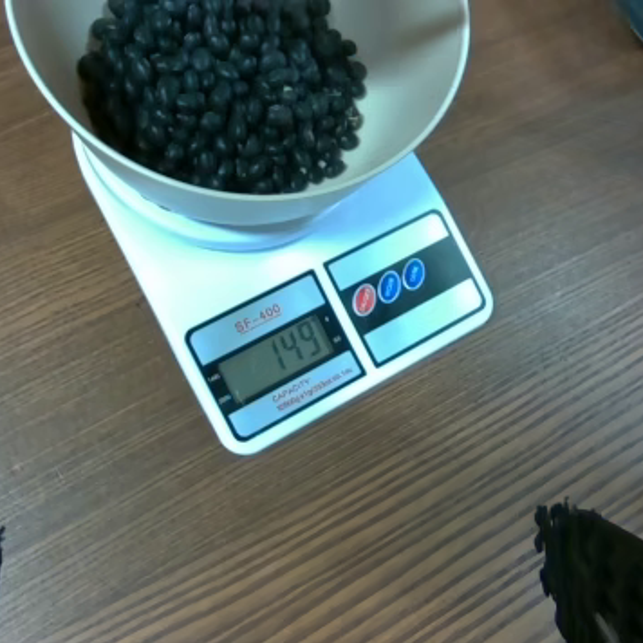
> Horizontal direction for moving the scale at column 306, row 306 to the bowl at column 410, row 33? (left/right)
right
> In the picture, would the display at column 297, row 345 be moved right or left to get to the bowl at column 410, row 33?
right
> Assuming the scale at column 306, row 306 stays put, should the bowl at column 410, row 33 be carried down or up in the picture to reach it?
down
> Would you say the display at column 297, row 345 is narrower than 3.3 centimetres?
yes
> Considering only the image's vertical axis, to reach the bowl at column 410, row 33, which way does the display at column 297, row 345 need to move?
up
